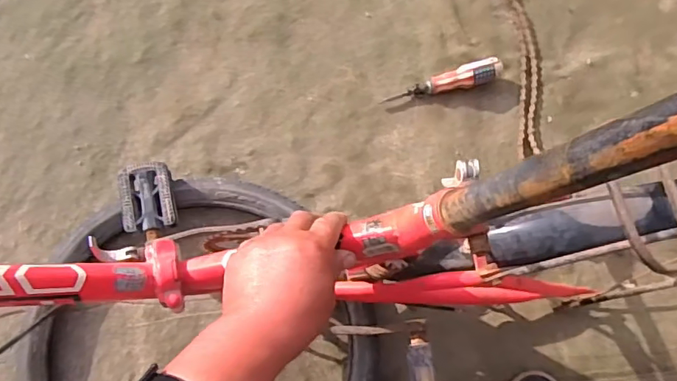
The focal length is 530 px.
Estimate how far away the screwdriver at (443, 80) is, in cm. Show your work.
Edge pixels: (380, 102), (503, 65)
Real size parallel to the image plane ≈ 19.7 cm
Size in the image = sqrt((503 - 380)^2 + (102 - 65)^2) = 128 px
Depth = focal length * real size / size in the image = 530 * 19.7 / 128 = 81.6 cm
